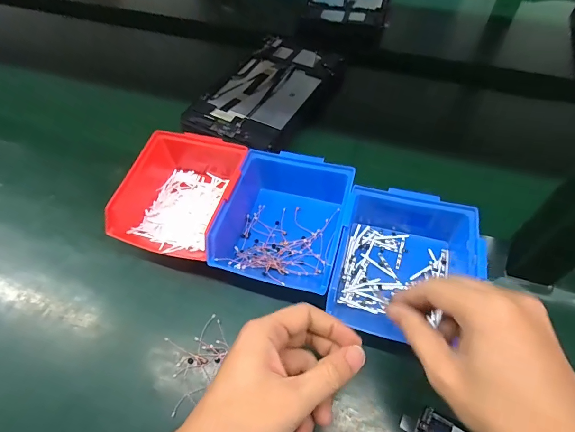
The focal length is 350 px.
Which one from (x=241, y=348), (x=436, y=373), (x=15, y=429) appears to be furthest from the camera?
(x=15, y=429)

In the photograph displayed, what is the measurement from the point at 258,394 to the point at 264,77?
1.503ft

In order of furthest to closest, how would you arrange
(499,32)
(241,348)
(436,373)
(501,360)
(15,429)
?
(499,32), (15,429), (241,348), (436,373), (501,360)

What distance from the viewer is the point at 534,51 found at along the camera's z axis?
0.76m

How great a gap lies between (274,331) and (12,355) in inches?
11.38

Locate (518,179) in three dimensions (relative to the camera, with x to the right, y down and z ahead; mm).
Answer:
(258, -41, 394)

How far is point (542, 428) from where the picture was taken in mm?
174

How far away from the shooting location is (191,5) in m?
1.66

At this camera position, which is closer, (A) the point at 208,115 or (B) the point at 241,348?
(B) the point at 241,348

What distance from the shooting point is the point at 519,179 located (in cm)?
39.3

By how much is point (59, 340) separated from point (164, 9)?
5.552 feet

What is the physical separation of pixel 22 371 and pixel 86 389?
0.07 meters

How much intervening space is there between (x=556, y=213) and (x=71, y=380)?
0.46 m

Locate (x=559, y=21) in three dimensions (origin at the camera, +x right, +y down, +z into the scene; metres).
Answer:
(0.553, -0.396, 0.717)

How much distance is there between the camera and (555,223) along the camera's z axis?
29.2 centimetres

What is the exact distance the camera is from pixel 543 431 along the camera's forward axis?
17.3cm

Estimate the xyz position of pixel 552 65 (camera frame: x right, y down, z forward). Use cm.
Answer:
(56.5, -32.0, 75.1)

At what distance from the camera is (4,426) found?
0.32m

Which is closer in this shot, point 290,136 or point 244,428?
point 244,428

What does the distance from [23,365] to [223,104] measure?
0.39 metres

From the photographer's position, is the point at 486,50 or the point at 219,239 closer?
the point at 219,239

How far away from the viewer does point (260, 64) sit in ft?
1.86

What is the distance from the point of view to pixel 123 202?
37.6 cm
